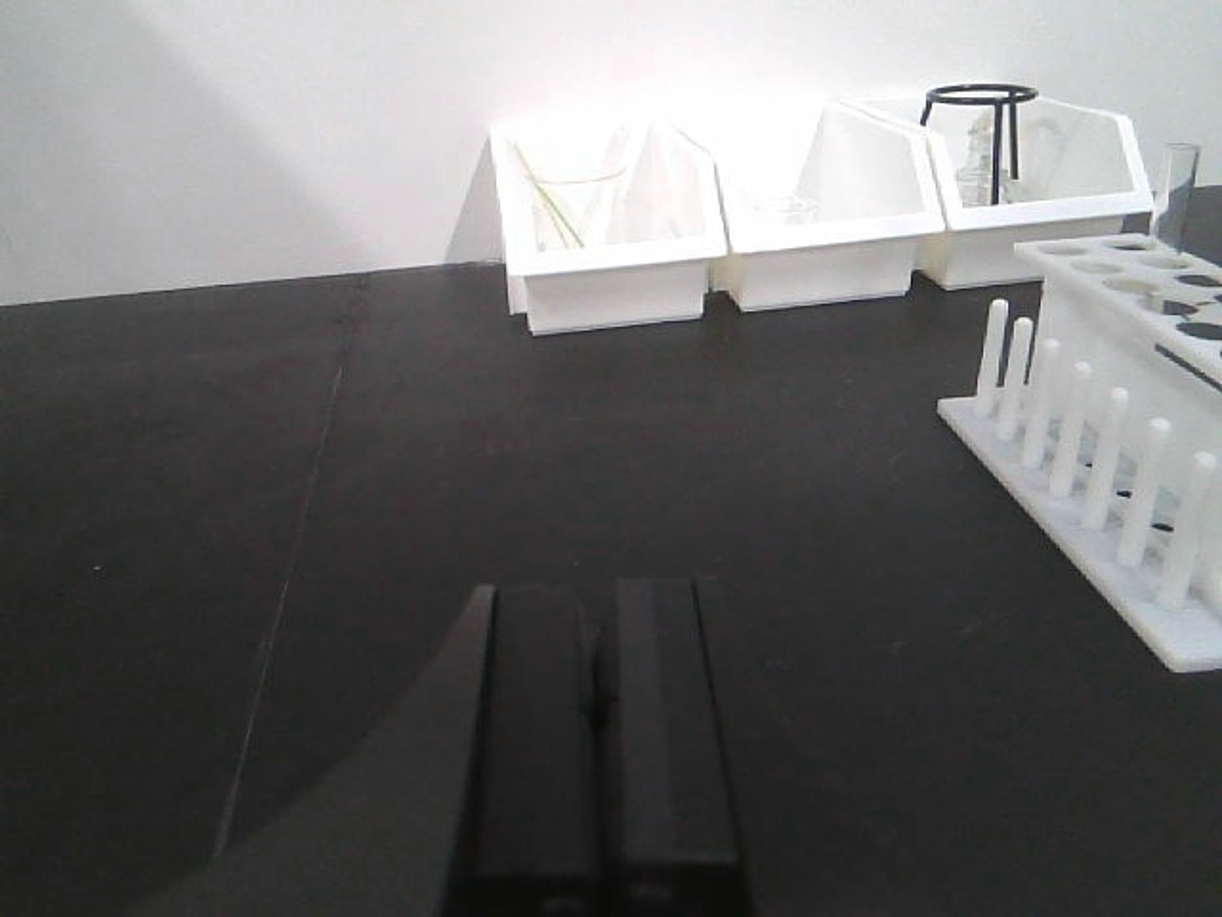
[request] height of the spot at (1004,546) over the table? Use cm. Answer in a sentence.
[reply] The spot at (1004,546) is 0 cm above the table.
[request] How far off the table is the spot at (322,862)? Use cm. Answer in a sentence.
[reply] Relative to the table, the height of the spot at (322,862) is 20 cm.
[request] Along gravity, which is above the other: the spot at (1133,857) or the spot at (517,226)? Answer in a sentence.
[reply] The one that's higher is the spot at (517,226).
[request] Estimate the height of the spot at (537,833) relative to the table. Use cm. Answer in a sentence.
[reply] Relative to the table, the height of the spot at (537,833) is 19 cm.
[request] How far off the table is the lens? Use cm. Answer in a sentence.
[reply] The lens's height over the table is 26 cm.
